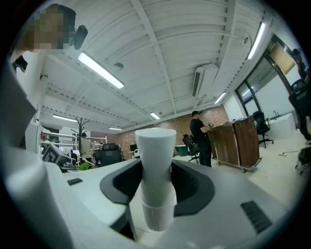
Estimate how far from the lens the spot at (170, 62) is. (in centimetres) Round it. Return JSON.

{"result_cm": 151}

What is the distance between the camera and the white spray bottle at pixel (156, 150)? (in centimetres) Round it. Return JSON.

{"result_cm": 9}

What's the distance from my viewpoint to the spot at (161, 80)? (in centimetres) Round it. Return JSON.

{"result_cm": 209}

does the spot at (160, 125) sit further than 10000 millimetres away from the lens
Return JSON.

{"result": false}

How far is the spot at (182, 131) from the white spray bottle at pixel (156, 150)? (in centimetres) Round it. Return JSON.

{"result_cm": 450}

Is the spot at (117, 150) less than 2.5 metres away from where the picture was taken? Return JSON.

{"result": true}

